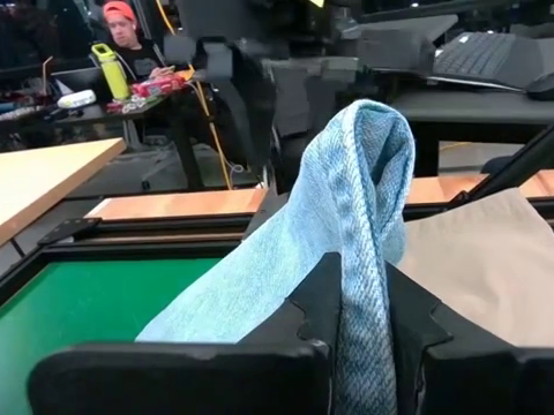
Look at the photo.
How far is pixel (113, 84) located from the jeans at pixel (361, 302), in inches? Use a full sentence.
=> Between pixel (113, 84) and the jeans at pixel (361, 302), the distance is 77.9in.
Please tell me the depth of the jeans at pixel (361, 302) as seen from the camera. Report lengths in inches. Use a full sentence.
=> The z-distance from the camera to the jeans at pixel (361, 302) is 3.2in.
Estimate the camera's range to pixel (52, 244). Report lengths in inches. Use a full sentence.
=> The z-distance from the camera to pixel (52, 244) is 20.8in.
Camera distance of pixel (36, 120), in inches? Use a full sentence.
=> From where the picture was taken, pixel (36, 120) is about 68.2in away.
